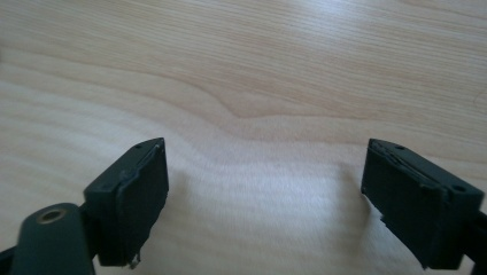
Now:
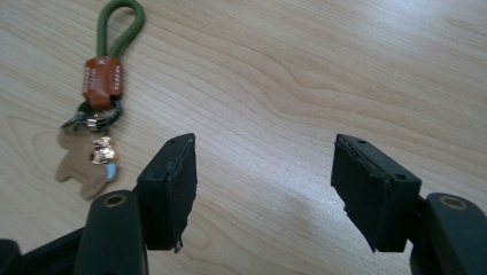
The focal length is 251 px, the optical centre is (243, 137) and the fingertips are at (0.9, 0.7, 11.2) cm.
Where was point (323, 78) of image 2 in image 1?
[267, 100]
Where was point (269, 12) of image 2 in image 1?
[178, 21]
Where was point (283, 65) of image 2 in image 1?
[207, 92]
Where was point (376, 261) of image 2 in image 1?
out of view
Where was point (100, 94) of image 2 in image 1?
out of view
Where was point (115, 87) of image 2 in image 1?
out of view
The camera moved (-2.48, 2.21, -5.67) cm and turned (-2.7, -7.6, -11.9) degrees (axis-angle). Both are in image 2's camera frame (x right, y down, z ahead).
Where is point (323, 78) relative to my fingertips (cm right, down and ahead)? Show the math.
Match in image 1: (267, 100)
Lens distortion: small
Without the rotation = (267, 100) rotated by (2.7, 7.6, 11.9) degrees = (310, 96)
Disparity in y = 96 - 78 = 18 px
Pixels from centre = 96 - 137 = -41 px
Depth = (focal length * move down - pixels from centre * move ahead) / disparity = (251 * 2.21 - (-41) * (-5.67)) / 18 = (554.71 - 232.47) / 18 = 322.24 / 18 = 17.9 cm
Right of the camera = (x - centre x) * depth / focal length = (323 - 243) * 17.9 / 251 = 5.7 cm
Down from the camera = (y - centre y) * depth / focal length = (78 - 137) * 17.9 / 251 = -4.2 cm
From the fingertips = (right, down, depth) - fingertips = (5.7, -4.2, 17.9) - (0.9, 0.7, 11.2) = (4.8, -4.9, 6.7) cm
Between the fingers? no
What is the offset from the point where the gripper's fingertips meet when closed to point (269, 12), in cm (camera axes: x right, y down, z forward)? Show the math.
Match in image 1: (178, 21)
Lens distortion: small
Without the rotation = (178, 21) rotated by (2.7, 7.6, 11.9) degrees = (238, 1)
Disparity in x = 238 - 269 = -31 px
Pixels from centre = 238 - 243 = -5 px
Depth = (focal length * move right - pixels from centre * move ahead) / disparity = (251 * (-2.48) - (-5) * (-5.67)) / (-31) = (-622.48 - 28.35) / (-31) = -650.83 / (-31) = 21.0 cm
Right of the camera = (x - centre x) * depth / focal length = (269 - 243) * 21.0 / 251 = 2.2 cm
Down from the camera = (y - centre y) * depth / focal length = (12 - 137) * 21.0 / 251 = -10.5 cm
From the fingertips = (right, down, depth) - fingertips = (2.2, -10.5, 21.0) - (0.9, 0.7, 11.2) = (1.3, -11.2, 9.8) cm
Between the fingers? no
